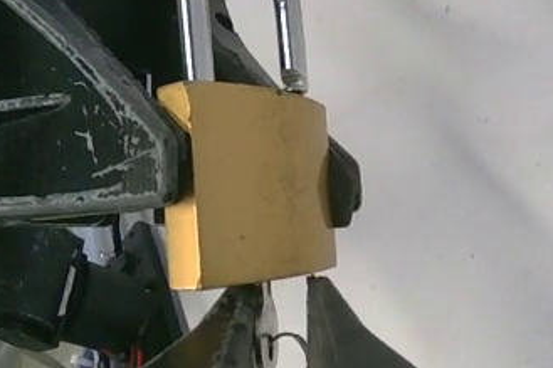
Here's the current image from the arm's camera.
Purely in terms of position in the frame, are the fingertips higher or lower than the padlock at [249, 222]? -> lower
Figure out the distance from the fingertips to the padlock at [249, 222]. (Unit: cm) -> 3 centimeters
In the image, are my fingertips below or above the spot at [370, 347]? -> above
